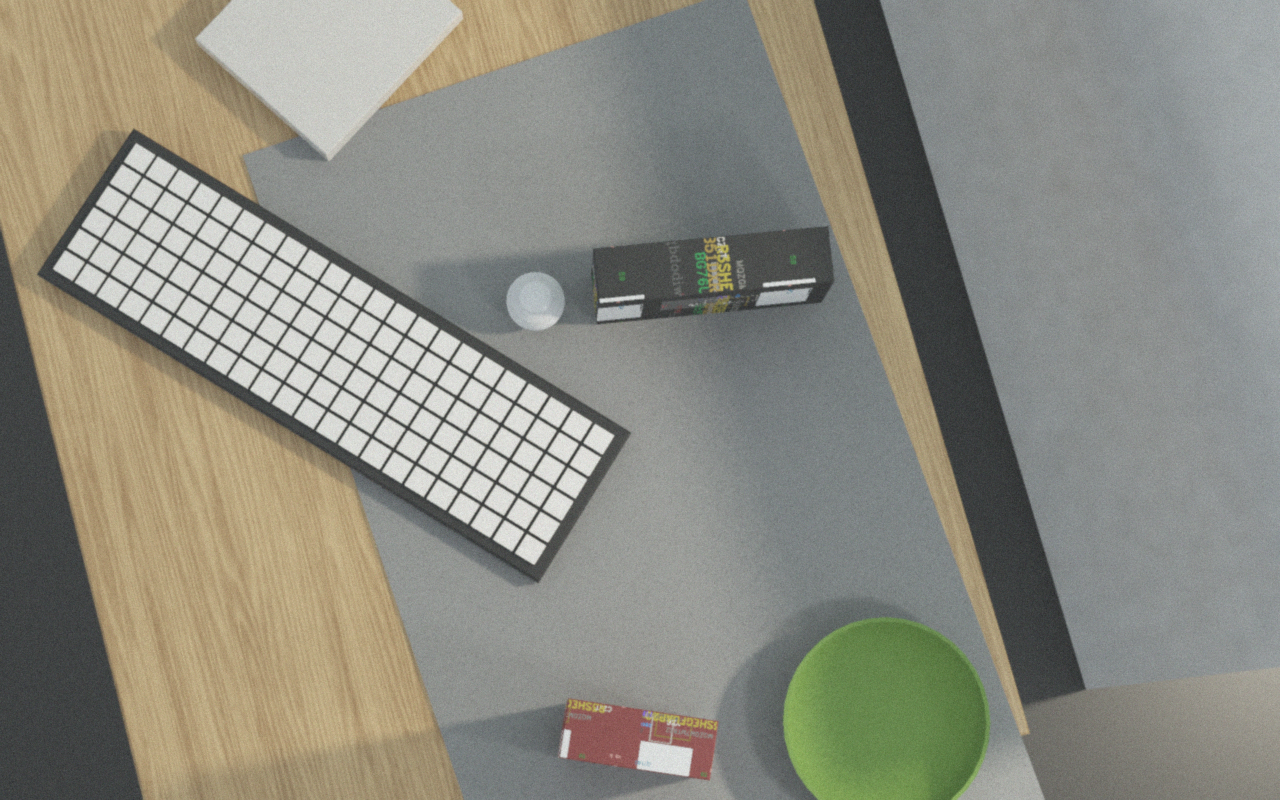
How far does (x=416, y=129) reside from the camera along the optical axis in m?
1.89

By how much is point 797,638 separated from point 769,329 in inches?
9.09

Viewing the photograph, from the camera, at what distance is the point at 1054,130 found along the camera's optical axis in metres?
2.24

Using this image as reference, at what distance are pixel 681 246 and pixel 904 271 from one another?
1023 mm

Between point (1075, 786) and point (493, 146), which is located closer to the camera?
point (493, 146)

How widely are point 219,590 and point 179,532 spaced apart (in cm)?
5.2

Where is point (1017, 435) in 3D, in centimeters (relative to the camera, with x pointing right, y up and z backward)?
(40.9, -3.8, -272.4)

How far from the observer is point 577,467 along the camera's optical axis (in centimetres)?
184.0

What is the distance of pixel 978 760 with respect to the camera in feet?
5.91

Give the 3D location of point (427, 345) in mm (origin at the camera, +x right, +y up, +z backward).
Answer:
(-157, 40, -1852)

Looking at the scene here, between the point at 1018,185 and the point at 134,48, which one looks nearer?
the point at 134,48

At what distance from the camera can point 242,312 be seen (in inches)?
72.72

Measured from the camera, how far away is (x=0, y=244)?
274.7cm

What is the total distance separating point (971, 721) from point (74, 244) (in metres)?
0.74

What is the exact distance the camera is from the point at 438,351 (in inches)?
72.78

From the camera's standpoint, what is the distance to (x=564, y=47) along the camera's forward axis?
74.86 inches
